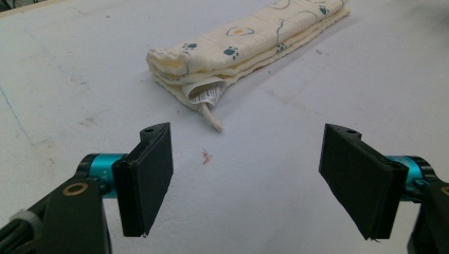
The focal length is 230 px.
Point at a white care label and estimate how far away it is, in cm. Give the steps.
Position in the image: (204, 91)
Edge pixels: (183, 91), (223, 91)
Size in pixels = 223 - 183 = 40 px
Actual size ≈ 3.6 cm
Depth = focal length × actual size / size in pixels = 230 × 3.6 / 40 = 20.7 cm
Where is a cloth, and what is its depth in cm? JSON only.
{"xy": [195, 69], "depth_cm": 18.7}
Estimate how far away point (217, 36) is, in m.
0.24
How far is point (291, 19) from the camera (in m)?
0.26
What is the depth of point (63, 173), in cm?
16.4
